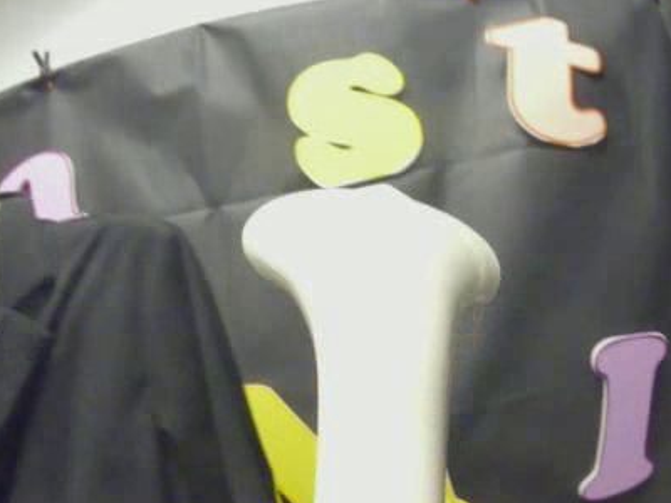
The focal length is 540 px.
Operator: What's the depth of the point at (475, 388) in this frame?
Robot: 708 millimeters
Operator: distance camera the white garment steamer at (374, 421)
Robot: 122 millimeters
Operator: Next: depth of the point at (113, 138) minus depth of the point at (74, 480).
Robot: 585 millimeters
